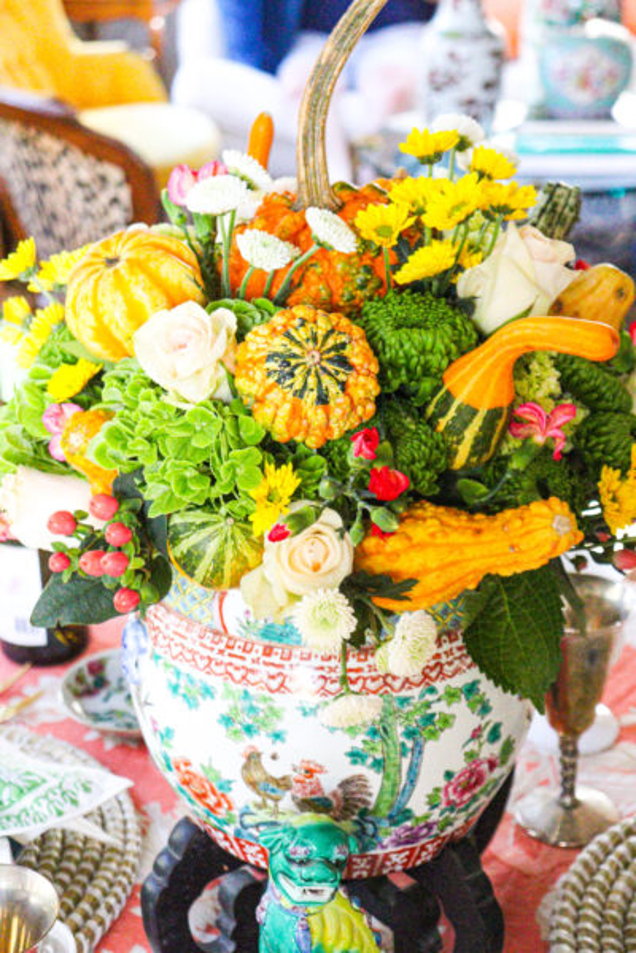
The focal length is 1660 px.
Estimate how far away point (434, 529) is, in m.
1.090
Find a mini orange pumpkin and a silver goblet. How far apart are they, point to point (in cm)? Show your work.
Mini orange pumpkin: pixel (127, 288), depth ≈ 113.8 cm
Silver goblet: pixel (576, 718), depth ≈ 135.4 cm
Difference across the image ≈ 47.2 cm
Depth difference = 135.4 - 113.8 = 21.6 cm
Total distance = √(difference across the image² + depth difference²) = √(47.2² + 21.6²) = 51.9 cm
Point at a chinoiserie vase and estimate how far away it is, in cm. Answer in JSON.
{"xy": [286, 747], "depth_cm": 113.4}
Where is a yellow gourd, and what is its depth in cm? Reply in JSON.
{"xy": [465, 548], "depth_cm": 108.9}
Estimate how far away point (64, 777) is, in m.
1.286
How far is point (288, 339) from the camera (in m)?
1.090
